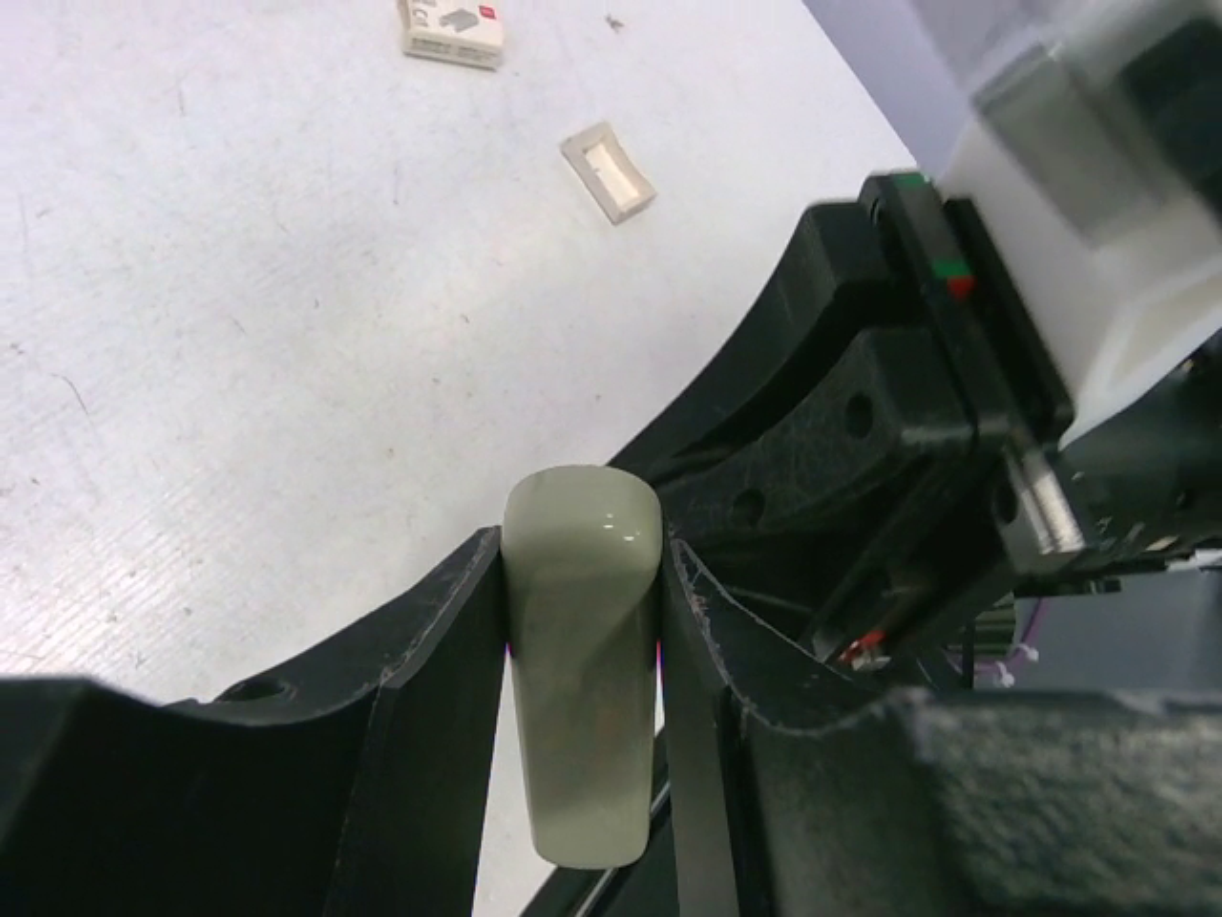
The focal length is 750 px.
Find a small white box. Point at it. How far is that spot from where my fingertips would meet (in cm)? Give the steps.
Where the fingertips would meet: pixel (581, 553), depth ≈ 14.9 cm
Small white box: pixel (443, 29), depth ≈ 39.1 cm
Ahead = object depth - fingertip depth = 39.1 - 14.9 = 24.2 cm
Right of the fingertips ≈ -8.1 cm
Down from the fingertips ≈ -24.7 cm
Straight-line distance = √(ahead² + right² + down²) = √(24.2² + (-8.1)² + (-24.7)²) = 35.5 cm
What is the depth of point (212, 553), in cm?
30.6
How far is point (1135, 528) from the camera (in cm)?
14.5
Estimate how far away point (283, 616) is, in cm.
31.3
